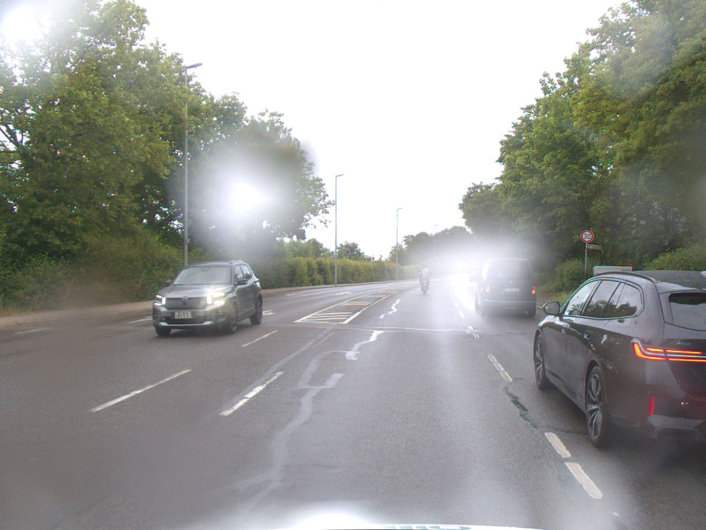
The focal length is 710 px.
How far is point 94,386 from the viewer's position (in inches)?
364

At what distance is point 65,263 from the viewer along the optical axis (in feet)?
83.5

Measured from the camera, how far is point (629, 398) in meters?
5.08

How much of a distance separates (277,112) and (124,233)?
91.6 feet

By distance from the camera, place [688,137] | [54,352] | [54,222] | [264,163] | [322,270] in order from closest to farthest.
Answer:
1. [54,352]
2. [688,137]
3. [54,222]
4. [264,163]
5. [322,270]

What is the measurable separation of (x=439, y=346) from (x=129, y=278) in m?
18.8

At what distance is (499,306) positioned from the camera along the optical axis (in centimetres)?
2201

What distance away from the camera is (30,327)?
1980 cm

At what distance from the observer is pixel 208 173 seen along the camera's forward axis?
120 ft

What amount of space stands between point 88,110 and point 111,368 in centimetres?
1570

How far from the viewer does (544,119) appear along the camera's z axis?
138 feet

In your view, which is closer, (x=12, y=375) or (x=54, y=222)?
(x=12, y=375)

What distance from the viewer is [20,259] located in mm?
25127

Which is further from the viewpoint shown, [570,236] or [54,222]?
[570,236]

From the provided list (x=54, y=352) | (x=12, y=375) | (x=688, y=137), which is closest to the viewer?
(x=12, y=375)

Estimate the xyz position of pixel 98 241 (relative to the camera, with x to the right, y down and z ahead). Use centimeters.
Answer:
(-923, -80, 2621)

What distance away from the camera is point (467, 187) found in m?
71.6

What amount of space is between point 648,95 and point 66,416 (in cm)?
1506

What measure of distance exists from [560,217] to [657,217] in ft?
17.8

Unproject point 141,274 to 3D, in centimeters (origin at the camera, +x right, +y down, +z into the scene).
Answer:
(-887, 40, 3031)

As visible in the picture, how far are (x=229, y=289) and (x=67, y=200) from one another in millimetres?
12935

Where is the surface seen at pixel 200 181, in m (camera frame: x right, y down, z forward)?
(-8.47, -4.42, 40.06)

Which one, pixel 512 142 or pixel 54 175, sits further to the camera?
pixel 512 142
